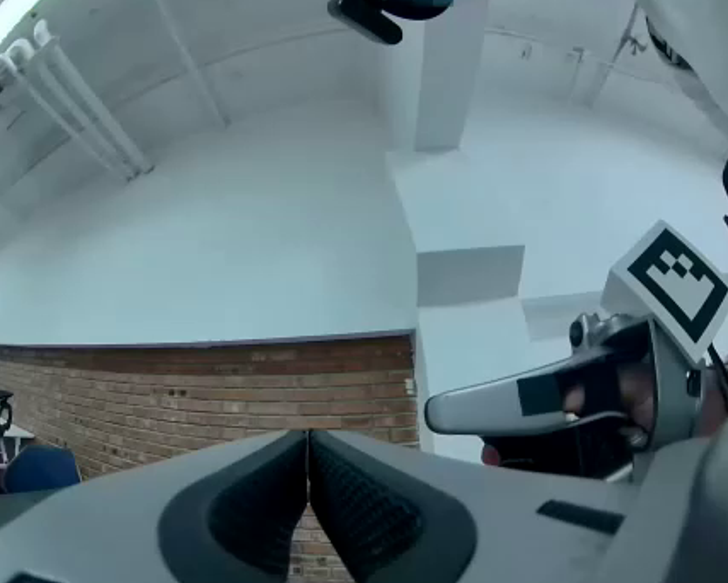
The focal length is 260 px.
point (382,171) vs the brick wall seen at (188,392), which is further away Point (382,171)
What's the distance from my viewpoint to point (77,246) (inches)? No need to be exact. About 50 inches
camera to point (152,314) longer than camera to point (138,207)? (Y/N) N
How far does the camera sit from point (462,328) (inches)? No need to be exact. About 40 inches
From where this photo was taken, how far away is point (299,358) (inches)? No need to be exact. About 45 inches
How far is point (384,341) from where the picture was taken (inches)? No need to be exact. About 48 inches
